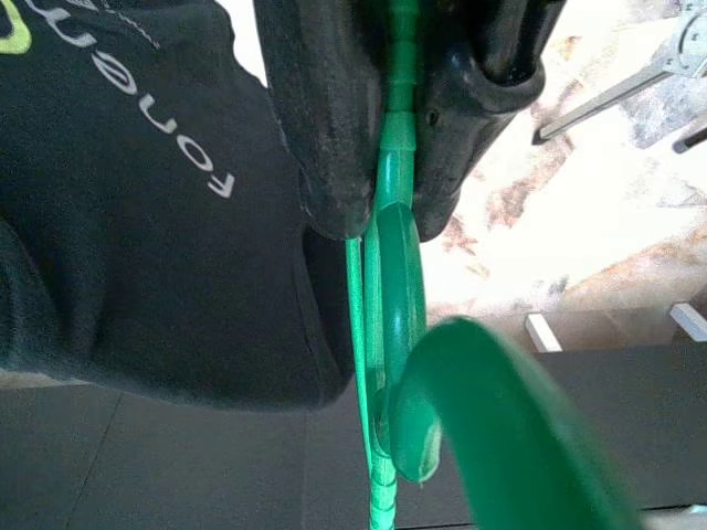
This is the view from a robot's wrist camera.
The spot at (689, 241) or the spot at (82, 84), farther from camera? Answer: The spot at (689, 241).
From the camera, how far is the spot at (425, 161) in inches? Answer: 3 in.
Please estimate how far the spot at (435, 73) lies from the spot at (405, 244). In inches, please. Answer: 1 in.
